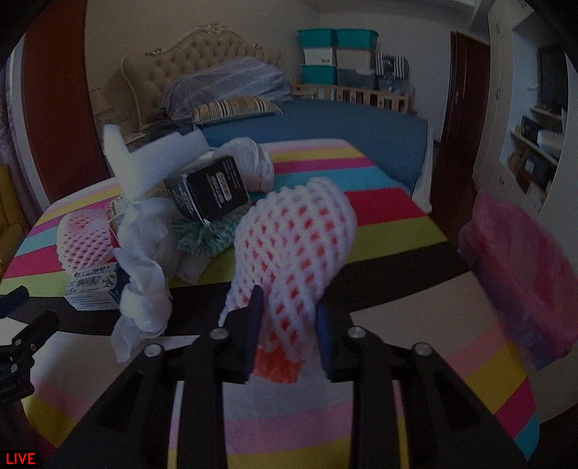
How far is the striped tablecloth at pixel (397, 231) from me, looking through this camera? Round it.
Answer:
21 centimetres
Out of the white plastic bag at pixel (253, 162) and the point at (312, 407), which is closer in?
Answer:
the point at (312, 407)
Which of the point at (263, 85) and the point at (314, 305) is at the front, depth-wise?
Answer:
the point at (314, 305)
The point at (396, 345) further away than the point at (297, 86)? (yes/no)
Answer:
no
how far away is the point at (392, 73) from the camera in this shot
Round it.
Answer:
209 centimetres
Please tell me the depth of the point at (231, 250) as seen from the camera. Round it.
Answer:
20 centimetres
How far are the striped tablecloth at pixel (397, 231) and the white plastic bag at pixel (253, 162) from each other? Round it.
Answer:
17 centimetres
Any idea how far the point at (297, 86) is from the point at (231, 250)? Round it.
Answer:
359 centimetres
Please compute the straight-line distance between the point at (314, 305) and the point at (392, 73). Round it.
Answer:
326 centimetres
